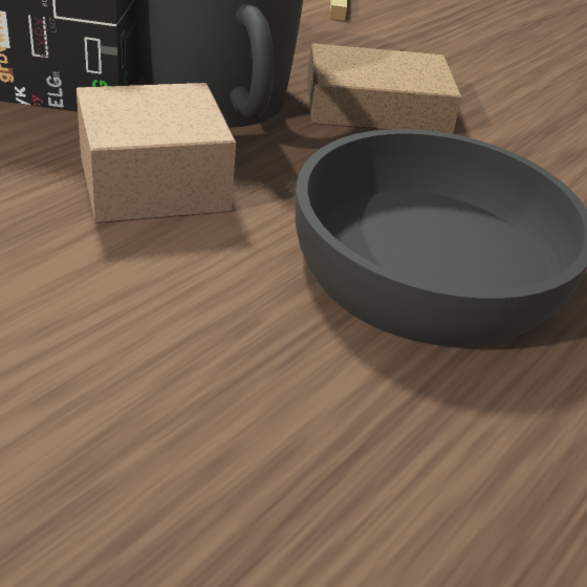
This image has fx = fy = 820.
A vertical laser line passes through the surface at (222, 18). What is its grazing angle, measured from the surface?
2°

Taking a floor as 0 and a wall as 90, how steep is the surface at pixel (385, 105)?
90°

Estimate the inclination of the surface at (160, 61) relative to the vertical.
4°

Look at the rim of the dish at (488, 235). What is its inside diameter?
11.6 cm

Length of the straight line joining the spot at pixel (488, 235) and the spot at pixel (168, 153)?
14.9 cm

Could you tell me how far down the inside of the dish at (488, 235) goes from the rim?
2.8 cm

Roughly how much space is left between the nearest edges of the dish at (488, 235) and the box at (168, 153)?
3.0 cm

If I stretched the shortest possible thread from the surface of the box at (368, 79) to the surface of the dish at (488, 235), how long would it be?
5.8 cm

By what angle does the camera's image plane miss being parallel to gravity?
39°

